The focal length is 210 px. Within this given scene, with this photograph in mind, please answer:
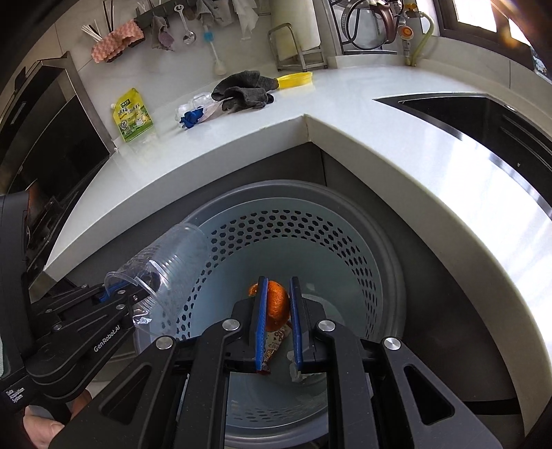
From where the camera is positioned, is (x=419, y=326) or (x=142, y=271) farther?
(x=419, y=326)

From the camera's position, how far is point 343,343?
0.217 feet

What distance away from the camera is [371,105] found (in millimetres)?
197

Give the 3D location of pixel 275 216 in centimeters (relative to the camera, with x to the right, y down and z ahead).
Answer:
(-0.2, -2.5, 27.3)

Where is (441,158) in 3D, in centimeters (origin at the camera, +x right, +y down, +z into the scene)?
(12.0, -5.7, 11.3)

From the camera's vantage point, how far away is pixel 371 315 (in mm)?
181

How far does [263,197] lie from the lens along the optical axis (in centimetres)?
25.4

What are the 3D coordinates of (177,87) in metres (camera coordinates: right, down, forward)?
(-0.347, -0.516, 0.544)

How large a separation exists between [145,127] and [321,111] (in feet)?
2.192

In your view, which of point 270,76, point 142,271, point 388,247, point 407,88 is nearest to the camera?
point 142,271

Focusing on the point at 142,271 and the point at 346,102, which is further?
the point at 346,102

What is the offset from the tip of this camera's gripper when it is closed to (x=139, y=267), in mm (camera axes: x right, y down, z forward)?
(-105, -13, 6)

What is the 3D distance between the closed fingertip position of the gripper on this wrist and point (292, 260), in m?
0.200

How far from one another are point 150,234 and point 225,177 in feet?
0.430

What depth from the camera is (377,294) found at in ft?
0.535

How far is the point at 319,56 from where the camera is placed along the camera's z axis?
44.2 cm

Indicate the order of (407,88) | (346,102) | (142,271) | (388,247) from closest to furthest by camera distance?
(142,271)
(388,247)
(346,102)
(407,88)

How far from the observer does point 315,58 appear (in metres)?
0.446

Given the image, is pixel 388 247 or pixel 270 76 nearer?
pixel 388 247

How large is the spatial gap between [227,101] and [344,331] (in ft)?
1.126

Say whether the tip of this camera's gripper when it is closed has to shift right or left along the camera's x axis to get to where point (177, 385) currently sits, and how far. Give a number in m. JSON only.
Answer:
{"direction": "left", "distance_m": 0.036}

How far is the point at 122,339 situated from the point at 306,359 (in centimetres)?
9.8

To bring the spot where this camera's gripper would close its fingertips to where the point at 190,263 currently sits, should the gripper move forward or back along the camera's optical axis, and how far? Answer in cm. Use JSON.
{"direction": "forward", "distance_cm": 3.5}

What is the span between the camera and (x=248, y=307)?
91mm

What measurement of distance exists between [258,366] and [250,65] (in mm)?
832

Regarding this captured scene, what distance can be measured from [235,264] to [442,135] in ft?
1.037

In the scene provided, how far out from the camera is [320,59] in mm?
448
